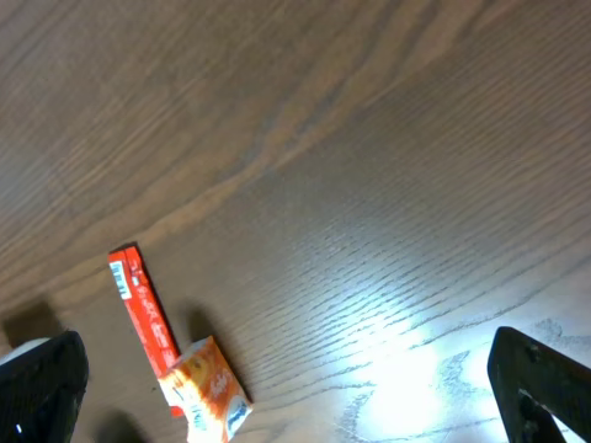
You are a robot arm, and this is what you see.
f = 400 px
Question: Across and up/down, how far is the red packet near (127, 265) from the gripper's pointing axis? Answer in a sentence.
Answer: Move the gripper 5.2 inches left and 4.1 inches down.

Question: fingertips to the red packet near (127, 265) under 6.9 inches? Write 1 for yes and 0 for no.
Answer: 0

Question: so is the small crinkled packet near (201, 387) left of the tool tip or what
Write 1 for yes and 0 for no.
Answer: 1

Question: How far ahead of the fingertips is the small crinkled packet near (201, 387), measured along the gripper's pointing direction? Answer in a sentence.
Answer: That'd be 5.7 inches.

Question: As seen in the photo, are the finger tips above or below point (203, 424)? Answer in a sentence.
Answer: The finger tips appear above point (203, 424) in the photo.

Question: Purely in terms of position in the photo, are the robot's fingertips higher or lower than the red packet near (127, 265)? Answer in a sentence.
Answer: The robot's fingertips are lower in the photo.

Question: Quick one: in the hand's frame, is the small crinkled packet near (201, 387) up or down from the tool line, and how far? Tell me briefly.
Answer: Roughly 6.5 inches down.

